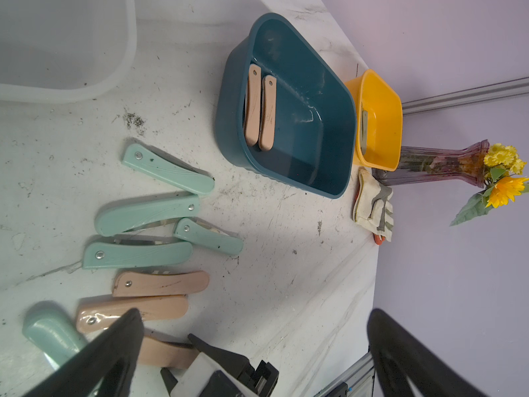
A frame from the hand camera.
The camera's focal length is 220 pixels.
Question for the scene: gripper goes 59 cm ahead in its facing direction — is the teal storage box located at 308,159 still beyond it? nope
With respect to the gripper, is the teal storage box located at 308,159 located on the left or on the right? From what I can see, right.
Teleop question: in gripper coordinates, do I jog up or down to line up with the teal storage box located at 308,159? The gripper should go down.
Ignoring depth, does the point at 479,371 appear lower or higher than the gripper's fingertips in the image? In the image, the point at 479,371 appears lower than the gripper's fingertips.
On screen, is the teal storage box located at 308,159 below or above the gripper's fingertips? In the 2D image, the teal storage box located at 308,159 is above the gripper's fingertips.
